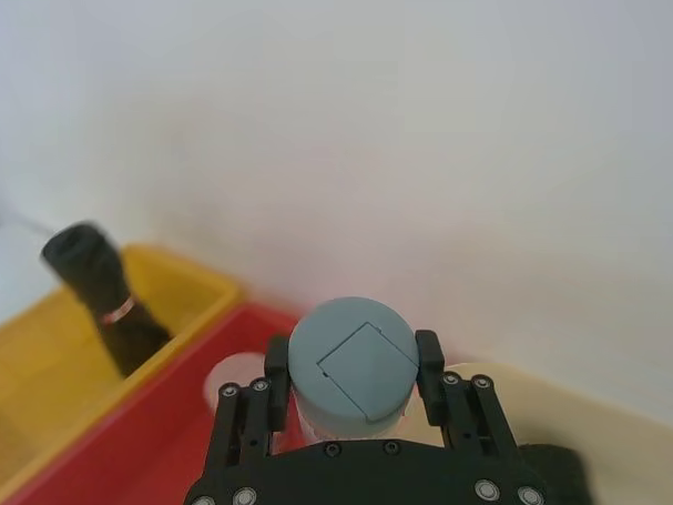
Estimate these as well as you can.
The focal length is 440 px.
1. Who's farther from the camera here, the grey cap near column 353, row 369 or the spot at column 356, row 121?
the spot at column 356, row 121
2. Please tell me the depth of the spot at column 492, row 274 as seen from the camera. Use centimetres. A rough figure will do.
27 cm
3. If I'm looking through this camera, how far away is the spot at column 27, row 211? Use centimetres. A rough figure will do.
67 cm
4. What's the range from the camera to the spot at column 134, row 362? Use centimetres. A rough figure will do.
40 cm
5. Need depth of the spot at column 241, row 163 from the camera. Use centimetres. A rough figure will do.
34 cm
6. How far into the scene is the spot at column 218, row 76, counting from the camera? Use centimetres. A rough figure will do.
30 cm
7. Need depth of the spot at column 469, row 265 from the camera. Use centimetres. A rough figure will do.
28 cm
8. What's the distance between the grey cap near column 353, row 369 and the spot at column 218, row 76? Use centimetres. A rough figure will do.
24 cm
